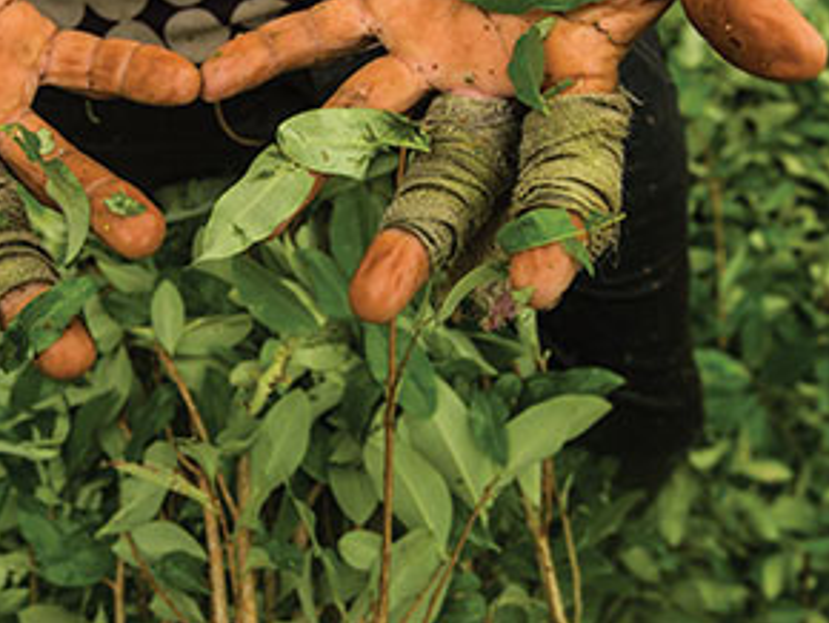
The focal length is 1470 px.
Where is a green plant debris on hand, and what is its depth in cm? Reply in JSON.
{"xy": [298, 172], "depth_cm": 40.5}
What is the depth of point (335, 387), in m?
0.475
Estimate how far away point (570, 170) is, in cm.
39.8
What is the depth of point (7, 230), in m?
0.427
